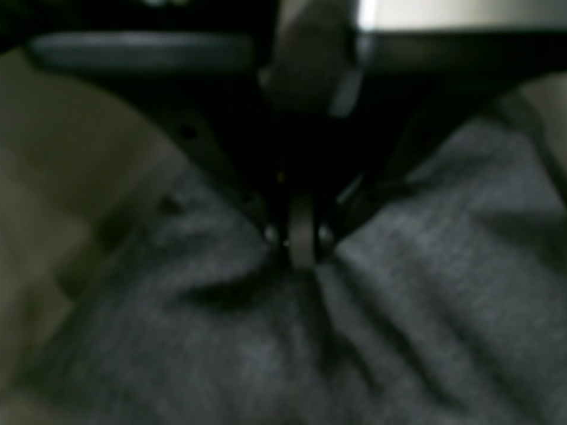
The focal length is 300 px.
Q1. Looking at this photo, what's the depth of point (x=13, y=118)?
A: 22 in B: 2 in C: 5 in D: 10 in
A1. C

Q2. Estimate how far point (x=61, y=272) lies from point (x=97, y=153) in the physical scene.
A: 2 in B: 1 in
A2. A

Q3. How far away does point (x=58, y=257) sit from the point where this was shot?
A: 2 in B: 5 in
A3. B

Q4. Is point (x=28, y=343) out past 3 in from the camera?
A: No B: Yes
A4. B

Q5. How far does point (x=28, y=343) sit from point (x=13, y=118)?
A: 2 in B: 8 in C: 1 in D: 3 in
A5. D

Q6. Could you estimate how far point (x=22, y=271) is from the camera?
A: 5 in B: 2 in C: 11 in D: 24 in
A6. A

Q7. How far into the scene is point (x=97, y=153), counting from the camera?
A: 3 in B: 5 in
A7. B

